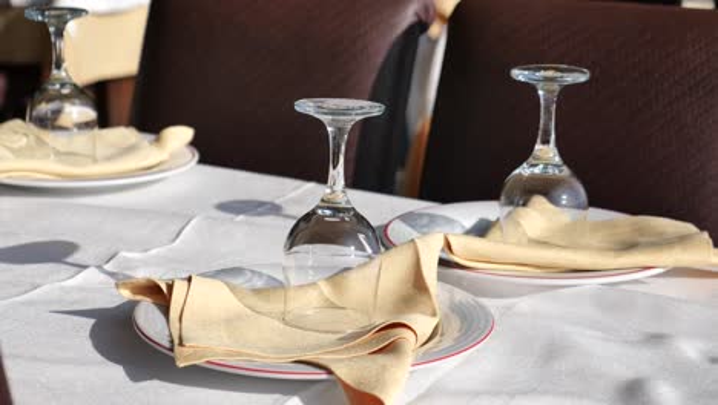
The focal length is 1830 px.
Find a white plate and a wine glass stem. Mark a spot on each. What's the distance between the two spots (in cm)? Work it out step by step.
White plate: at (442, 349), depth ≈ 122.3 cm
Wine glass stem: at (336, 166), depth ≈ 131.9 cm
Offset across the image ≈ 14.4 cm
Depth offset = 131.9 - 122.3 = 9.6 cm
Straight-line distance = √(offset across the image² + depth offset²) = √(14.4² + 9.6²) = 17.3 cm
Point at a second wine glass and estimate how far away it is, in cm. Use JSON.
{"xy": [330, 230], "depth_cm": 134.3}
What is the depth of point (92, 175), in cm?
174.2
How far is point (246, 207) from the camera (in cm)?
169.7
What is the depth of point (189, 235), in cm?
157.8
